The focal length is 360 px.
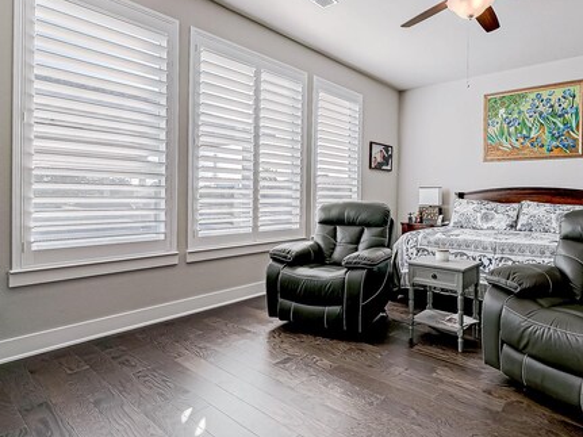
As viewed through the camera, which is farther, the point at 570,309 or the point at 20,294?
the point at 20,294

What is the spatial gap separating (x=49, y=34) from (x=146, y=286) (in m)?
2.05

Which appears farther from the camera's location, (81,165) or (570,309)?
(81,165)

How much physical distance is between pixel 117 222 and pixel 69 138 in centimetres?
72

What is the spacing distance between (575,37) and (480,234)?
258 centimetres

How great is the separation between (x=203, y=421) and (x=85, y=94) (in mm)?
2459

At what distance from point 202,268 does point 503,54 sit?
14.8 feet

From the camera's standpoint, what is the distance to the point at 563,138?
4278mm

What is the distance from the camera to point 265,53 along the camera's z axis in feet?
13.4

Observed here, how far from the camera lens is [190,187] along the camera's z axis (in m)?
3.57

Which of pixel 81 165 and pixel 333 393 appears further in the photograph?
pixel 81 165

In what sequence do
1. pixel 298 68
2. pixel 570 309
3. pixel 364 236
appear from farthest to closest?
pixel 298 68 > pixel 364 236 > pixel 570 309

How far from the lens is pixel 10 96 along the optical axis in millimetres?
2692

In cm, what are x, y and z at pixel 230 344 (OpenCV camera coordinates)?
(-43, 94, 291)

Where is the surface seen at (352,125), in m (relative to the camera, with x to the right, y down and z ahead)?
(0.95, -1.43, 5.29)

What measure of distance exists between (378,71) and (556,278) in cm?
407

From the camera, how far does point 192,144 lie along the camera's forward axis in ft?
11.6

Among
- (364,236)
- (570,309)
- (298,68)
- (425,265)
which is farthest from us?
(298,68)

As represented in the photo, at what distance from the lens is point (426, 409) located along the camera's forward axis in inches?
75.5

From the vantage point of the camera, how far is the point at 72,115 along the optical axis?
2903 mm

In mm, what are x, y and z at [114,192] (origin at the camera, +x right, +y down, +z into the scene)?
(-1386, -224, 3146)

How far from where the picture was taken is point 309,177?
4.70m

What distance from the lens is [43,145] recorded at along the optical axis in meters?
2.83
